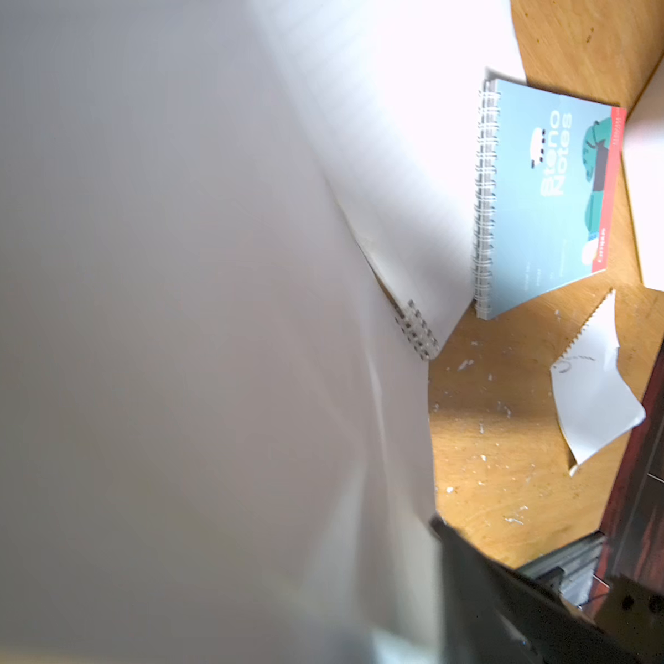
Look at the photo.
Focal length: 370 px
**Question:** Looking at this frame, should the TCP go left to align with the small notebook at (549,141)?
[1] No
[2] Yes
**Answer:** 1

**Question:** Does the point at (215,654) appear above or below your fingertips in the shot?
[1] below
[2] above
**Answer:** 1

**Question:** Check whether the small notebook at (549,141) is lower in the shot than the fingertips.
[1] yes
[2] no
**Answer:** 2

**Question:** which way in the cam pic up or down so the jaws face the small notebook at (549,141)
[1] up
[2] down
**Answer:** 1

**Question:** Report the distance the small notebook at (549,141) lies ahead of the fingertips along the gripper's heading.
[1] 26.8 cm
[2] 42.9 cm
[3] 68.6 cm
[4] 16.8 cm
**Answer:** 1

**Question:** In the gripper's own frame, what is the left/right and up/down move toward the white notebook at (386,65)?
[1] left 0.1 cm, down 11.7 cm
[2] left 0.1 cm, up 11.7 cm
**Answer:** 2

